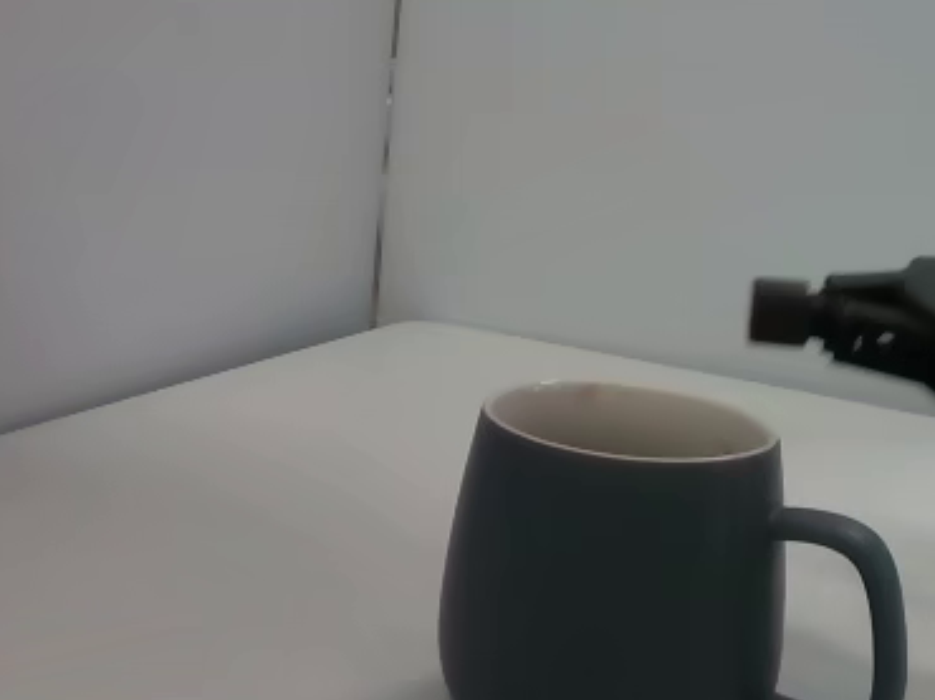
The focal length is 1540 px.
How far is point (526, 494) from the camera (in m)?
0.394
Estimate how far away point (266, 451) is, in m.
0.670
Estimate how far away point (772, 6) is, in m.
0.846
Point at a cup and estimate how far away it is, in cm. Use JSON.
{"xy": [615, 569], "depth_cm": 38.6}
